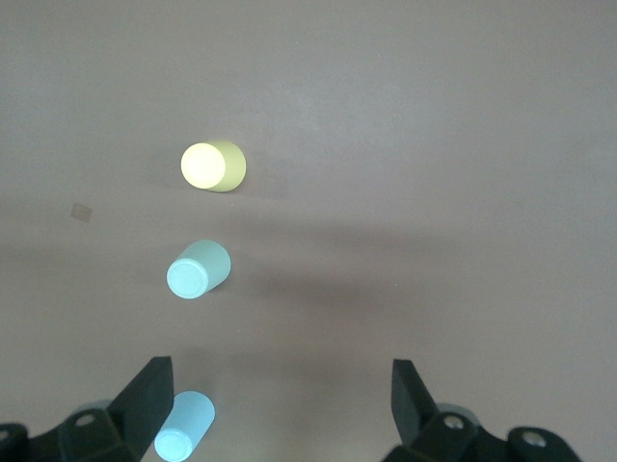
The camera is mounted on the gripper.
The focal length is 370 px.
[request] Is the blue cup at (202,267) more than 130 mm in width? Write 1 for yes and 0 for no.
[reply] 0
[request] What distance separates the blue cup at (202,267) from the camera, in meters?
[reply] Approximately 0.492 m.
